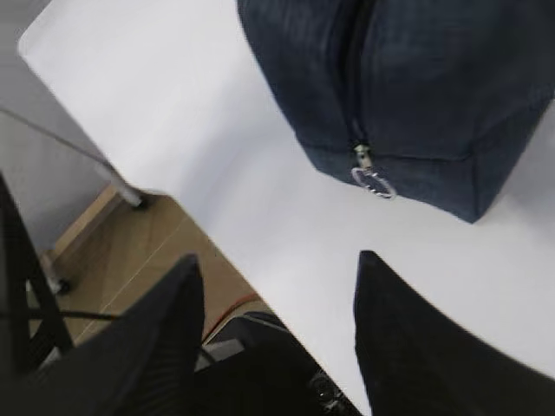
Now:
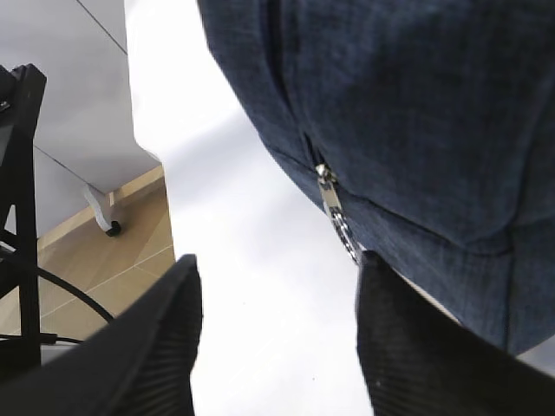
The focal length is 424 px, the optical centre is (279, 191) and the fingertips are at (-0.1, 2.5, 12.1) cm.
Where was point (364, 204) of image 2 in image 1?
[389, 158]
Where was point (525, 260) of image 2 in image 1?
[479, 156]
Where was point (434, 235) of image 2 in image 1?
[434, 160]
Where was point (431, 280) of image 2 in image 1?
[429, 188]
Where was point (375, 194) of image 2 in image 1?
[399, 150]
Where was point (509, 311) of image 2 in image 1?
[476, 187]
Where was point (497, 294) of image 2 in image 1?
[469, 179]
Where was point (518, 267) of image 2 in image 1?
[478, 160]
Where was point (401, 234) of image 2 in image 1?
[412, 168]
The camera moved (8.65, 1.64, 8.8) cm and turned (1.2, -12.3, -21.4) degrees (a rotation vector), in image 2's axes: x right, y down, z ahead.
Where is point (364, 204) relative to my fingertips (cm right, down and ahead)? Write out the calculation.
Match in image 1: (389, 158)
Lens distortion: small
Corrected for the turn = (389, 158) rotated by (-1.2, 12.3, 21.4) degrees = (495, 228)
Disparity in x = 495 − 364 = 131 px
Pixels from centre = 495 − 279 = 216 px
Depth = (focal length × move right − pixels from centre × move ahead) ÷ disparity = (424 × 8.65 − 216 × 8.8) ÷ 131 = (3667.6 − 1900.8) ÷ 131 = 1766.8 ÷ 131 = 13.5 cm
Right of the camera = (x − centre x) × depth ÷ focal length = (364 − 279) × 13.5 ÷ 424 = 2.7 cm
Down from the camera = (y − centre y) × depth ÷ focal length = (204 − 191) × 13.5 ÷ 424 = 0.4 cm
From the fingertips = (right, down, depth) − fingertips = (2.7, 0.4, 13.5) − (-0.1, 2.5, 12.1) = (2.8, -2.1, 1.4) cm
Between the fingers? no
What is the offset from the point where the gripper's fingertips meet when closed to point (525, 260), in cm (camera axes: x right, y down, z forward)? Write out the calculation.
Match in image 1: (479, 156)
Lens distortion: small
Corrected for the turn = (479, 156) rotated by (-1.2, 12.3, 21.4) degrees = (600, 265)
Disparity in x = 600 − 525 = 75 px
Pixels from centre = 600 − 279 = 321 px
Depth = (focal length × move right − pixels from centre × move ahead) ÷ disparity = (424 × 8.65 − 321 × 8.8) ÷ 75 = (3667.6 − 2824.8) ÷ 75 = 842.8 ÷ 75 = 11.2 cm
Right of the camera = (x − centre x) × depth ÷ focal length = (525 − 279) × 11.2 ÷ 424 = 6.5 cm
Down from the camera = (y − centre y) × depth ÷ focal length = (260 − 191) × 11.2 ÷ 424 = 1.8 cm
From the fingertips = (right, down, depth) − fingertips = (6.5, 1.8, 11.2) − (-0.1, 2.5, 12.1) = (6.6, -0.7, -0.9) cm
Between the fingers? no
